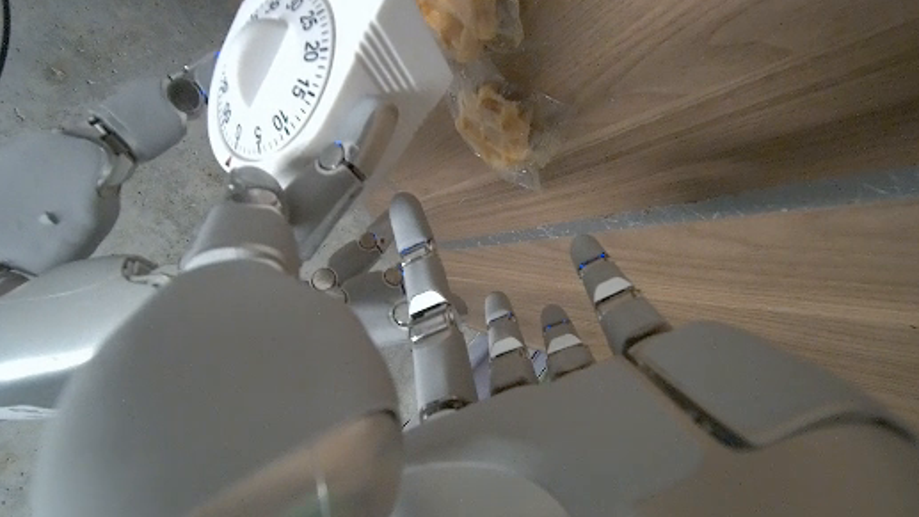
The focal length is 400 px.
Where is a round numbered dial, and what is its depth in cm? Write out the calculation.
Location: (276, 61)
Endpoints: (225, 141), (326, 2)
Apparent span = sqrt((326 - 225)**2 + (141 - 2)**2) = 172 px
Real span ~ 6.4 cm
Distance = focal length * real span / apparent span = 400 * 6.4 / 172 = 14.9 cm
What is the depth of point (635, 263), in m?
0.400
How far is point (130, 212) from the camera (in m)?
0.837
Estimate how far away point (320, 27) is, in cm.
14.6
